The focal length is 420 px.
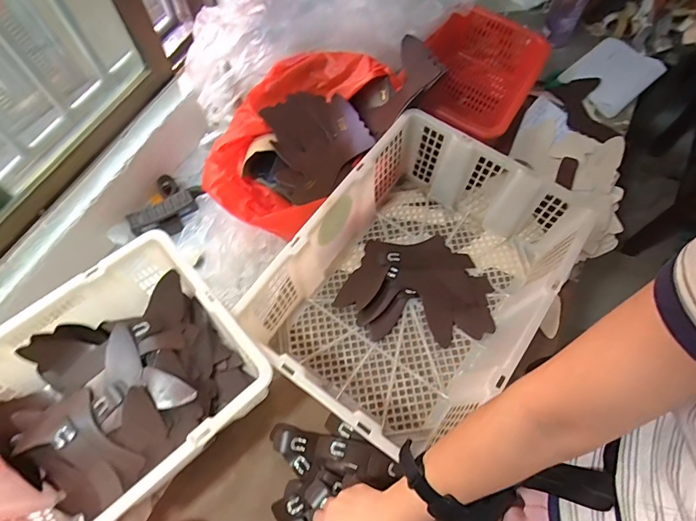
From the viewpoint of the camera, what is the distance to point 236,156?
2.442 ft

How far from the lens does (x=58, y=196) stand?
0.715 meters

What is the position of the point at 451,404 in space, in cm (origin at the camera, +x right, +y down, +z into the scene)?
(16.5, 22.8, 67.4)

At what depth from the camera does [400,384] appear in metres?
0.696

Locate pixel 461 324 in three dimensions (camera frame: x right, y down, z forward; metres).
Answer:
(0.198, 0.110, 0.736)

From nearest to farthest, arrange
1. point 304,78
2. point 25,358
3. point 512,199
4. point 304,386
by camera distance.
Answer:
point 304,386, point 25,358, point 512,199, point 304,78

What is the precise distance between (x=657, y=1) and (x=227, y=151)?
988 mm

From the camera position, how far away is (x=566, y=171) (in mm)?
841

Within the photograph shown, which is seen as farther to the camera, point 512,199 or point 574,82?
point 574,82

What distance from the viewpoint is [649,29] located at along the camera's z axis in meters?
0.999

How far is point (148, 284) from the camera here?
2.228 ft

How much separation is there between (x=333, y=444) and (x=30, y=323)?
1.487 feet

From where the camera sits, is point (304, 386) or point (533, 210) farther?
point (533, 210)

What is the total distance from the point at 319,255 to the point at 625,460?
492mm

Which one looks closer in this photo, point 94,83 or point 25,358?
point 25,358

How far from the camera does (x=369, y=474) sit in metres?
0.617

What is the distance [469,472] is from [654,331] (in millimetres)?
204

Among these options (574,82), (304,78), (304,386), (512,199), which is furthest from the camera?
(574,82)

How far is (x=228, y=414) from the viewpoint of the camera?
517 mm

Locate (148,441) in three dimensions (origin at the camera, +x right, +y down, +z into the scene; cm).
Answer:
(-28.0, 25.3, 59.4)

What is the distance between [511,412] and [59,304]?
592 millimetres

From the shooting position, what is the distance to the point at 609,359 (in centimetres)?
29.6

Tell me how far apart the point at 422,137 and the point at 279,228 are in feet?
0.989
